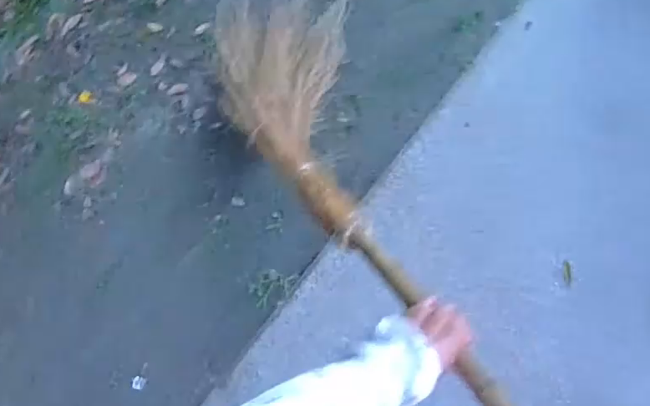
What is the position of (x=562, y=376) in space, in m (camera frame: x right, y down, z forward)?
(0.696, 0.462, 1.310)

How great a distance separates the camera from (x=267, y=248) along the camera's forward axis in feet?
4.405

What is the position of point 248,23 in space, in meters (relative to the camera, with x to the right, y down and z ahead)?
(-0.206, -0.522, 1.405)

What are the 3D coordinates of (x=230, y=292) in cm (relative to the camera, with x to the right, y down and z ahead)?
(-24.3, 22.7, 129.8)

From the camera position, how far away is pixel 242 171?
4.517 ft

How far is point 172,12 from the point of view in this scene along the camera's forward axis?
4.822 ft

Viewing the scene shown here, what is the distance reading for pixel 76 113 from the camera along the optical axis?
1.341 metres

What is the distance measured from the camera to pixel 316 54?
135.6 centimetres

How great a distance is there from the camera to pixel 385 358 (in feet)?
1.541

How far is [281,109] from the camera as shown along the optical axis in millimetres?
1145

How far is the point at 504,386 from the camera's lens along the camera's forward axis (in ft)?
4.104

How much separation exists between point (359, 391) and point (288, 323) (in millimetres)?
874

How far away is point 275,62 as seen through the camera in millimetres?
1295

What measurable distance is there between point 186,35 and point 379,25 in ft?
1.928
